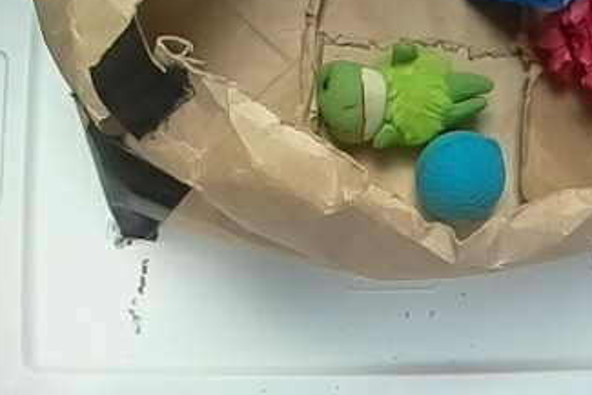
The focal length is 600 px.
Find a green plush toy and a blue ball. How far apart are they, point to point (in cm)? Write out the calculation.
Green plush toy: at (405, 101), depth ≈ 26.8 cm
Blue ball: at (461, 162), depth ≈ 26.6 cm
Offset across the image ≈ 3.7 cm
Depth offset = 26.8 − 26.6 = 0.2 cm
Total distance = √(offset across the image² + depth offset²) = √(3.7² + 0.2²) = 3.7 cm
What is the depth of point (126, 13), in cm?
17.8
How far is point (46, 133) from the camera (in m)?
0.30
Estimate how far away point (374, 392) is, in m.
0.29
